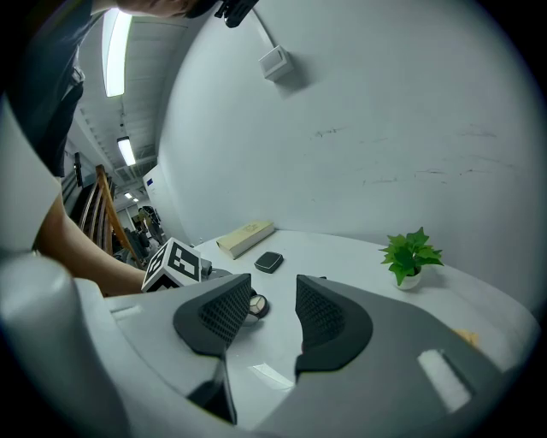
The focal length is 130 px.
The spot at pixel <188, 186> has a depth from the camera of 120.2 centimeters.
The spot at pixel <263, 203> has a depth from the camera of 57.3 centimeters.
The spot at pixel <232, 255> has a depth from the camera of 43.9 centimeters.
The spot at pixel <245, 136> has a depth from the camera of 47.7 centimeters.
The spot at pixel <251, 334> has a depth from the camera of 18.3 centimeters.
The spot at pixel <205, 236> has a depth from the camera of 146.9 centimeters.
